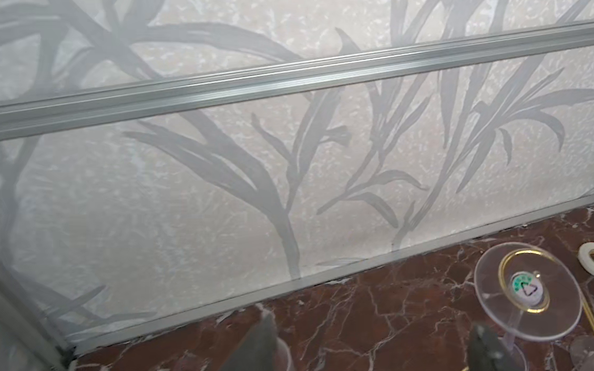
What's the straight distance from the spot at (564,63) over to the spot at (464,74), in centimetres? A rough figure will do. 20
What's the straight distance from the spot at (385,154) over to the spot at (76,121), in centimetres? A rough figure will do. 42
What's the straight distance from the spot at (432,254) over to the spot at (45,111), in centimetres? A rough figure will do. 62
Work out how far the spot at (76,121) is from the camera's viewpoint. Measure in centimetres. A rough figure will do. 47
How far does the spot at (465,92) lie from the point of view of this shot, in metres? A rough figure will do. 0.53
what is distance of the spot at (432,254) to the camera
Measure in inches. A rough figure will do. 27
